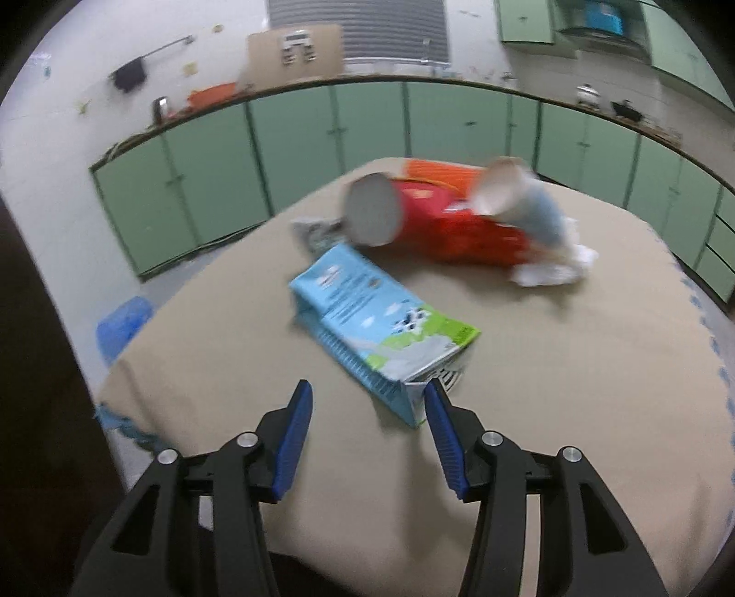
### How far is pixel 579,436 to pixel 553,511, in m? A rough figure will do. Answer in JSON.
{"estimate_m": 0.09}

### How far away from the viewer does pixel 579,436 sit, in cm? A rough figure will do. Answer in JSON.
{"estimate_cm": 11}

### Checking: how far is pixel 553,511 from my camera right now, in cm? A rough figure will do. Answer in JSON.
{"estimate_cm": 5}

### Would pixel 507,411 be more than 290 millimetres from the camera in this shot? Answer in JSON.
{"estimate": false}

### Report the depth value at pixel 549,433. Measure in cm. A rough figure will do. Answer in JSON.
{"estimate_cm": 12}

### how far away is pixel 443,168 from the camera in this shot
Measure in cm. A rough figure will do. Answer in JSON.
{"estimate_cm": 28}

